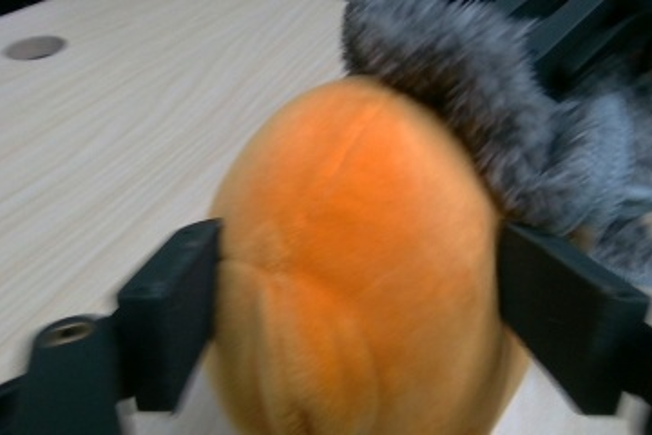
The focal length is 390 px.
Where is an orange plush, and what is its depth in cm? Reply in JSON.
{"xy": [364, 347], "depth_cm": 7.9}
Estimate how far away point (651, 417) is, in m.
0.062
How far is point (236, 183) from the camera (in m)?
0.096
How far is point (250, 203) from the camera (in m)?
0.090
